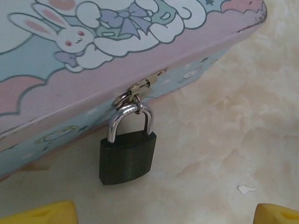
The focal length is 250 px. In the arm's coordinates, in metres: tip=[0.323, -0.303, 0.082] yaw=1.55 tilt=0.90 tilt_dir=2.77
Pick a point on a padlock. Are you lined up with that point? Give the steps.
Padlock: pixel (126, 156)
Where the gripper would land if it went straight down: (121, 216)
Error right in the image ≈ -0.006 m
Error up in the image ≈ 0.030 m
Image right, in the arm's axes = (cos(yaw), sin(yaw)) = (cos(1.55), sin(1.55)) = (0.021, 1.000)
Image up, in the arm's axes = (-sin(yaw), cos(yaw)) = (-1.000, 0.021)
Move = error right × image right + error up × image up = -0.006 × (0.021, 1.000) + 0.030 × (-1.000, 0.021) = (-0.030, -0.005) m
Target = tip + move = (0.323, -0.303) + (-0.030, -0.005) = (0.293, -0.308) m
Length of the move = √((-0.030)² + (-0.005)²) = 0.030 m
Lined up (within 0.02 m)? 0.030 ≥ 0.02, so no
